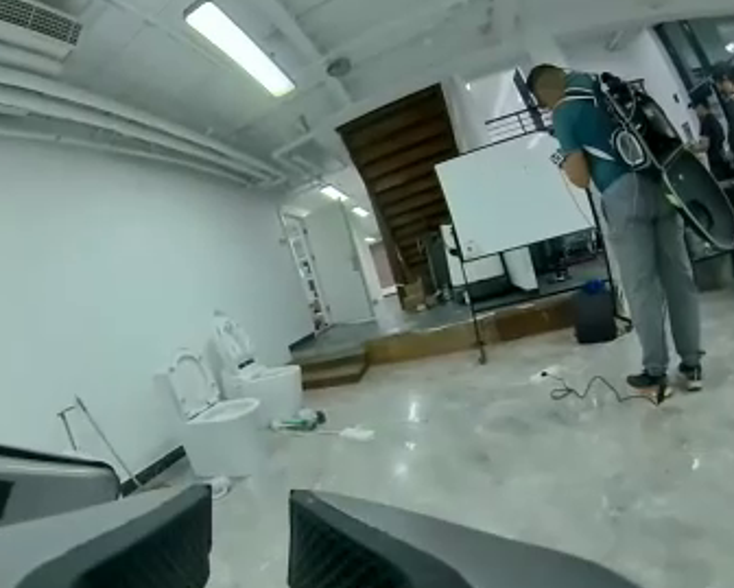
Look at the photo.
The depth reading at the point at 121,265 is 1.9m.
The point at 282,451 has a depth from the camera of 1.9m.
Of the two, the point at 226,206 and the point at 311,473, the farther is the point at 226,206.
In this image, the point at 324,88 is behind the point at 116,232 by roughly 1.1m.
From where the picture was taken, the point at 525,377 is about 2.2m away.
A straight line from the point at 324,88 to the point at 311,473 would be 3.3m long.
